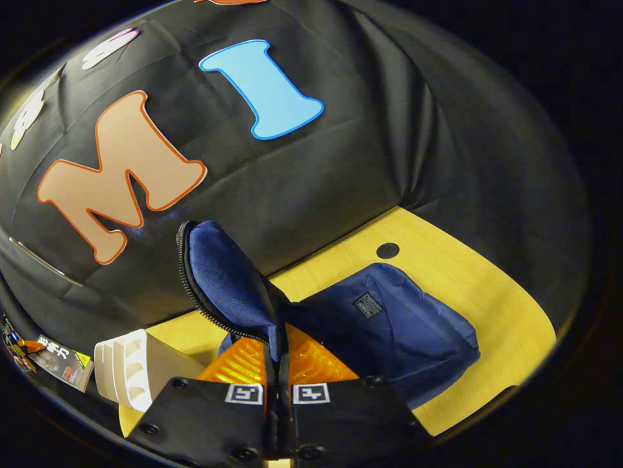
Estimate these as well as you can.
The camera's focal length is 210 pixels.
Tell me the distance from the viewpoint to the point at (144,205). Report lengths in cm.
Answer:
That's 31.9 cm.
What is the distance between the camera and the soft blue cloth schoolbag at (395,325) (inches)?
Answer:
Approximately 11.2 in.
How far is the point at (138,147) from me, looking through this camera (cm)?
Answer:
Looks like 26.2 cm.
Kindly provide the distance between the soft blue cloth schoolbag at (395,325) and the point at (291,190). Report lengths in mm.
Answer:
That's roughly 359 mm.
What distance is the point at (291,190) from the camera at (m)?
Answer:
0.439 m from the camera.
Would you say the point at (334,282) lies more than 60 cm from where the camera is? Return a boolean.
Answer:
False
